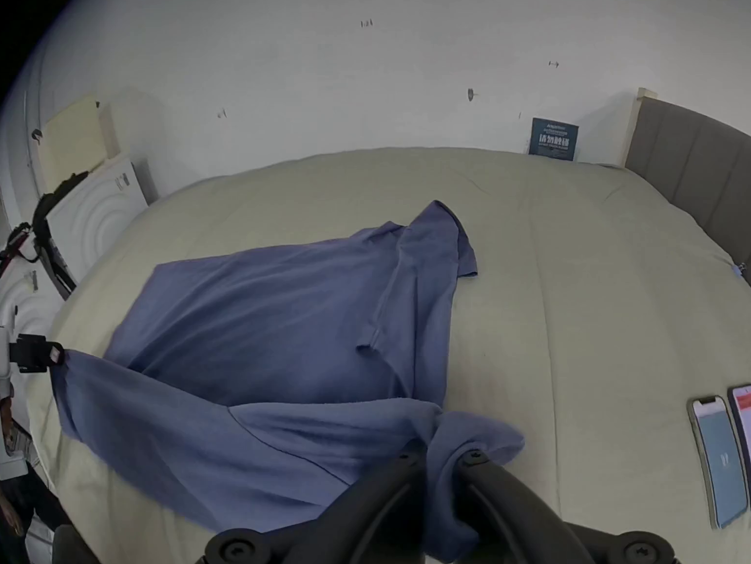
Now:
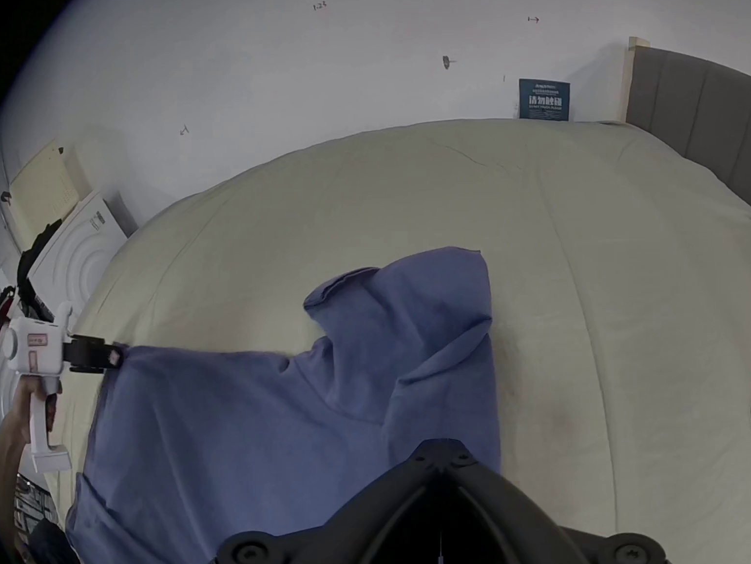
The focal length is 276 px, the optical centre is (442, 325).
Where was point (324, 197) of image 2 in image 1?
[352, 200]
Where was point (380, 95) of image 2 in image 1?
[407, 116]
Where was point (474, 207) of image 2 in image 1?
[474, 225]
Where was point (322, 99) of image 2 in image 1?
[355, 110]
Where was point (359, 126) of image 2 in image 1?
[384, 140]
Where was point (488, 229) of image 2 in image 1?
[482, 243]
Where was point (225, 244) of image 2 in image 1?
[260, 224]
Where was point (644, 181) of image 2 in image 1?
[623, 219]
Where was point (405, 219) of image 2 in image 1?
hidden
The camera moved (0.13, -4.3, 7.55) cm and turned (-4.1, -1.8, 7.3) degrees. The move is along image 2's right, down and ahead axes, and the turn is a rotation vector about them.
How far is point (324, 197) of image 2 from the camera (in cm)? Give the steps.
Match in image 1: (352, 200)
Lens distortion: too large to triangulate
Depth by eye: about 38.1 cm
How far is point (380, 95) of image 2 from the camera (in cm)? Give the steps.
Match in image 1: (407, 116)
Lens distortion: too large to triangulate
Depth by eye: about 65.0 cm
